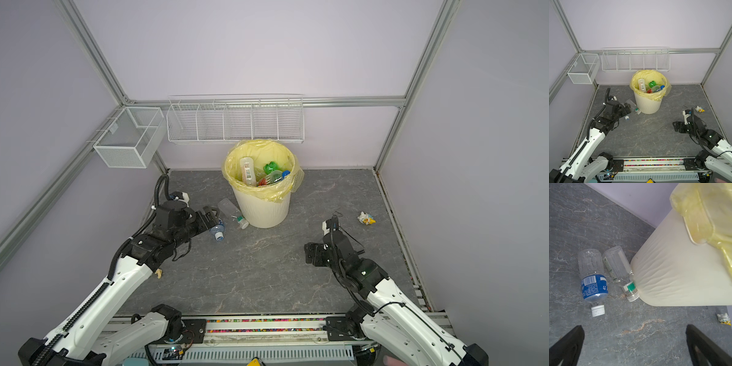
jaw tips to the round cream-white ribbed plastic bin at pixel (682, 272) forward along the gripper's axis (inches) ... 4
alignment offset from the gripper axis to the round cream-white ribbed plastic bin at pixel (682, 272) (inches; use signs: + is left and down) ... -4, +0
